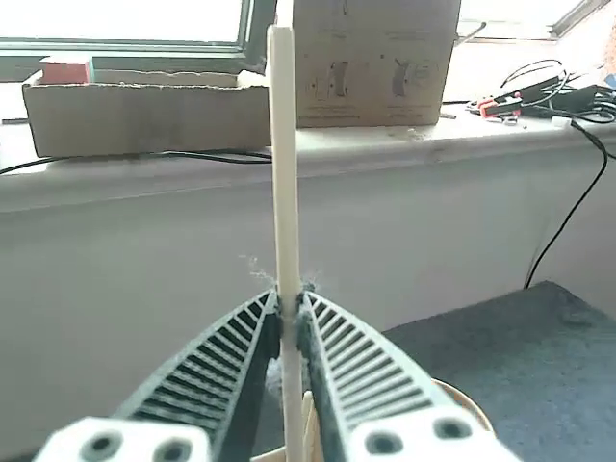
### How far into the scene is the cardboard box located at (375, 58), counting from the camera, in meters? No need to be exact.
0.43m

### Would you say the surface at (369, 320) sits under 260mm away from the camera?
no

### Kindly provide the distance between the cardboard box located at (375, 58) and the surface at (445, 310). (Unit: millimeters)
350mm

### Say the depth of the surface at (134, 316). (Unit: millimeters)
412mm

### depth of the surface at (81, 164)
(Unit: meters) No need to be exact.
0.32m

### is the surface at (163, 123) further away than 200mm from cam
yes

